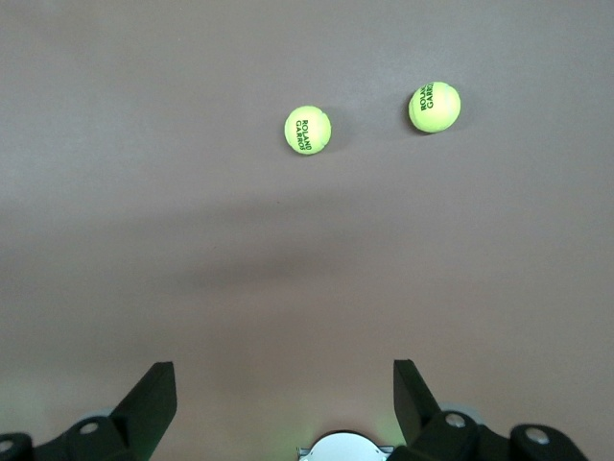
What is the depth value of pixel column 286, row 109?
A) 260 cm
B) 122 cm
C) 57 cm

C) 57 cm

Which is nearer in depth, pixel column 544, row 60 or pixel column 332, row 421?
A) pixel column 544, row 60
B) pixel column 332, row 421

A) pixel column 544, row 60

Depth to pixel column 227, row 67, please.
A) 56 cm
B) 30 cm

A) 56 cm

